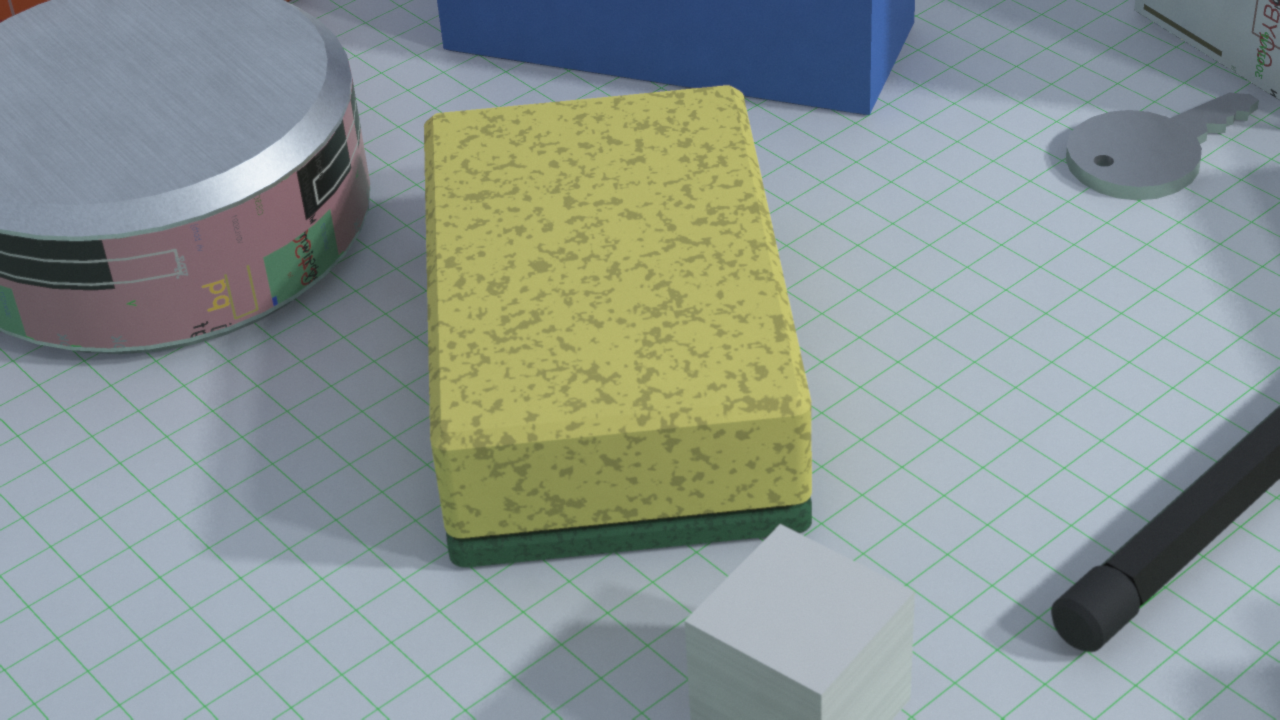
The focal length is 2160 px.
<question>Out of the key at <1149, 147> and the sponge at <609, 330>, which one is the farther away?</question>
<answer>The key.</answer>
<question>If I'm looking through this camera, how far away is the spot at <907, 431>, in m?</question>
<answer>About 0.38 m.</answer>
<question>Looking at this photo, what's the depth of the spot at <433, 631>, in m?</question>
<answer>About 0.35 m.</answer>
